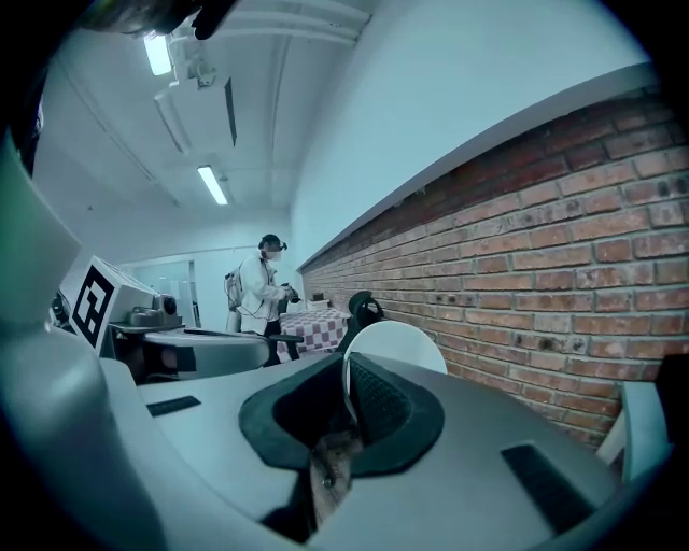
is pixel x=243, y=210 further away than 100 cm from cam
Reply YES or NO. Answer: YES
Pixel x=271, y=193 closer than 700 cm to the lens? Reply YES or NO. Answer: YES
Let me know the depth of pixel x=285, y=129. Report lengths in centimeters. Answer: 165.6 cm
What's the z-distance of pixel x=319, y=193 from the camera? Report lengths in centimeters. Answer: 149.6 cm
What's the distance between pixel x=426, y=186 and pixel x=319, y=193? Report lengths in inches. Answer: 46.1 in
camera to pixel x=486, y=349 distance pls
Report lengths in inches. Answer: 17.3 in
